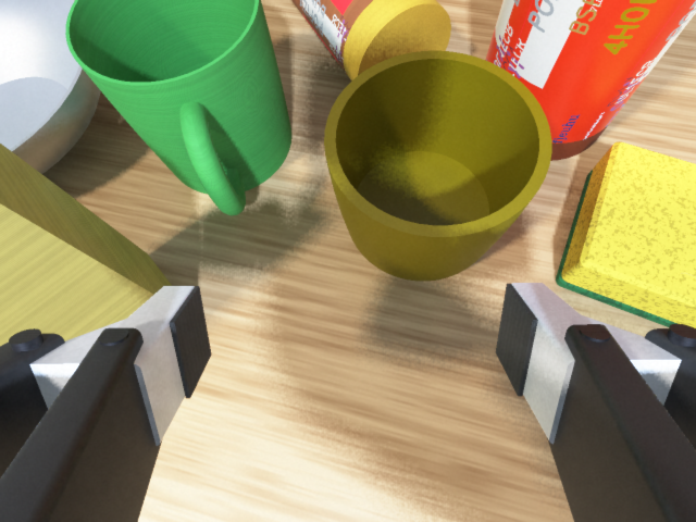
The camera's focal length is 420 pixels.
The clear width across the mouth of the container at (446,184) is 7.5 cm.
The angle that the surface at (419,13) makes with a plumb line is 0 deg.
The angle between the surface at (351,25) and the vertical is 40 deg.
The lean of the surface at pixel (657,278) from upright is 89 deg.
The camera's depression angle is 69 deg.
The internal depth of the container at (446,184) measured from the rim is 5.7 cm.
